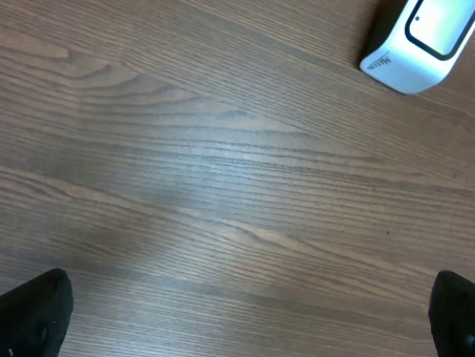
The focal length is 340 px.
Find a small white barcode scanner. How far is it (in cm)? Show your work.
Location: (432, 12)
Opposite edges: (385, 5), (462, 47)
Span in the image = √((462 - 385)² + (47 - 5)²) = 88 px
Actual span ≈ 10.0 cm
Depth = focal length × actual span / span in the image = 340 × 10.0 / 88 = 38.6 cm
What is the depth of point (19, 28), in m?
0.32
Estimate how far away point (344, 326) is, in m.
0.41
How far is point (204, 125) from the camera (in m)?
0.37
